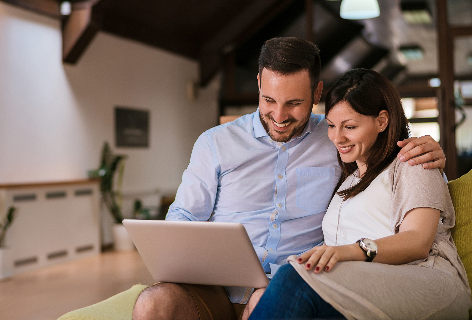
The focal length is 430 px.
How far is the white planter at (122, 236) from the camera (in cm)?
513.3
